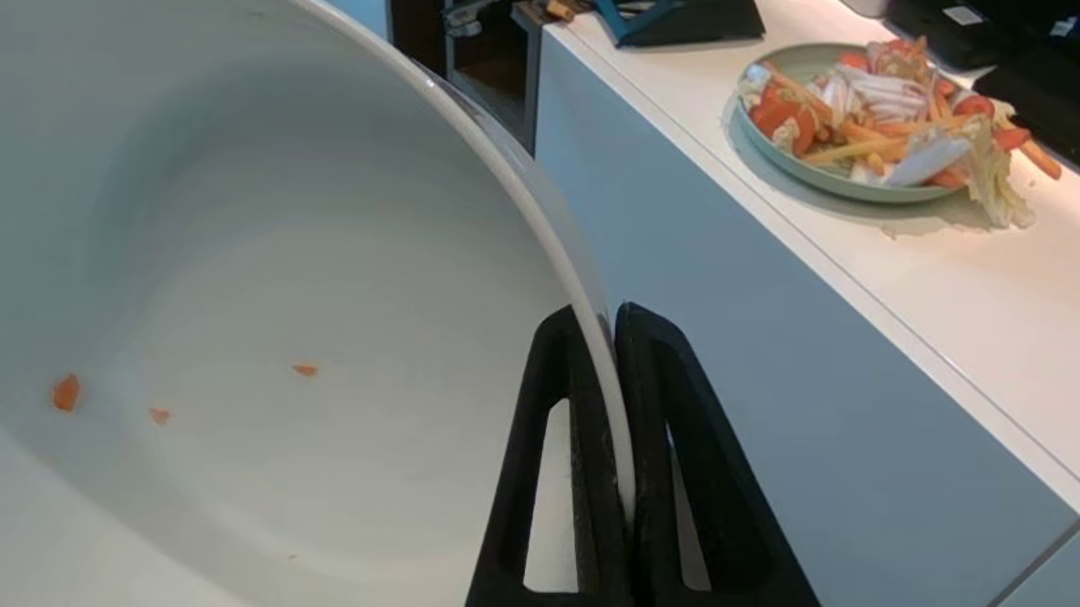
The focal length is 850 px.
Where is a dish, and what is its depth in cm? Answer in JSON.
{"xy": [867, 122], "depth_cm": 62.3}
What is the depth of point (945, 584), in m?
0.569
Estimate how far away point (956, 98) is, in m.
0.650
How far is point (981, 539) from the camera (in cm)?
52.8
